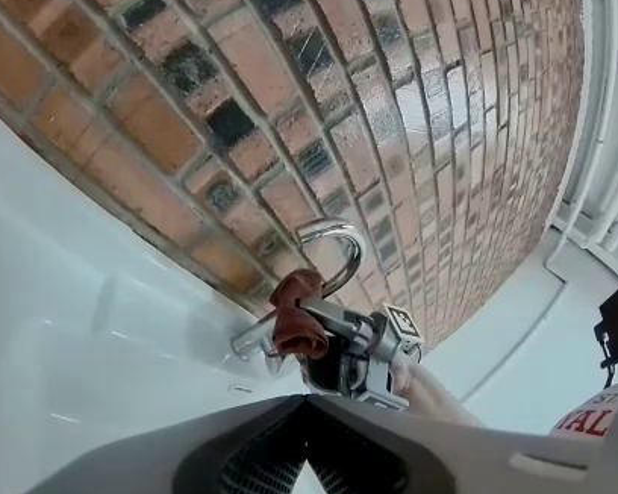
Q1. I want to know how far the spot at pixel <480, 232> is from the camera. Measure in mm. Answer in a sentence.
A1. The distance between the lens and the spot at pixel <480, 232> is 695 millimetres.

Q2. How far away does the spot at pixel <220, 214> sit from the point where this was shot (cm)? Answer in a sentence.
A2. In this image, the depth of the spot at pixel <220, 214> is roughly 28.7 centimetres.

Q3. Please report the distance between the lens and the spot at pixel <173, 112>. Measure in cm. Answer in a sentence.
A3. Along the camera's viewing axis, the spot at pixel <173, 112> is 20.6 centimetres out.

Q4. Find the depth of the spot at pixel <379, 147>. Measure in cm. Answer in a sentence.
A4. The z-distance from the camera to the spot at pixel <379, 147> is 34.4 centimetres.

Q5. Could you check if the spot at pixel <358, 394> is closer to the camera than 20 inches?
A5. yes

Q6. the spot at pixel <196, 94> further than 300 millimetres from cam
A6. no

